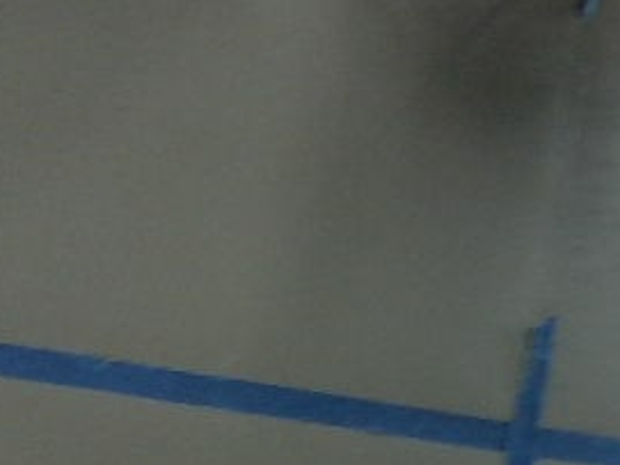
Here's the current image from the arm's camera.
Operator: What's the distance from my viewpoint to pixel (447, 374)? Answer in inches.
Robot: Pixel (447, 374) sits about 13.2 inches away.
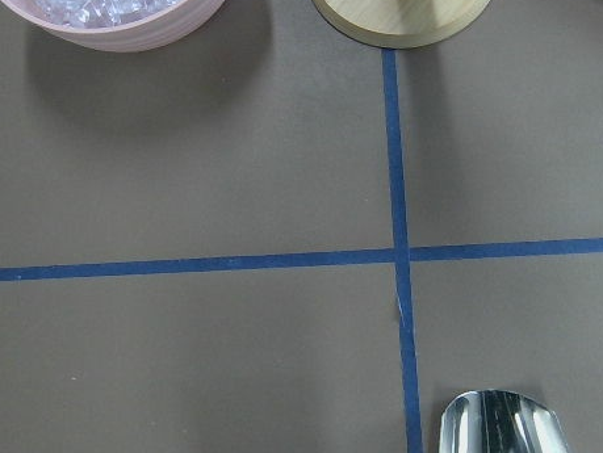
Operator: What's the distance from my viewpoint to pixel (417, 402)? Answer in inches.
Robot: Pixel (417, 402) sits about 16.3 inches away.
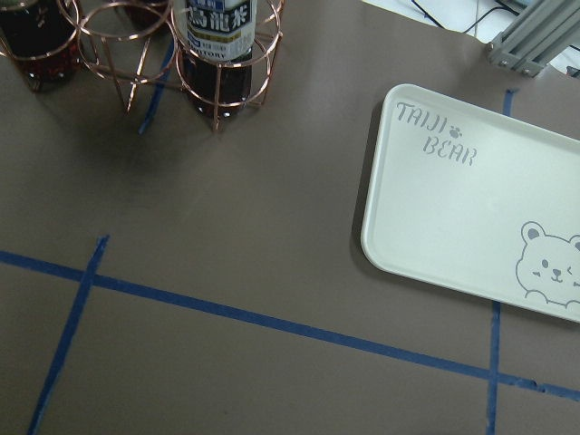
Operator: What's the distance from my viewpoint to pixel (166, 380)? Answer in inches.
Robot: Pixel (166, 380) sits about 14.3 inches away.
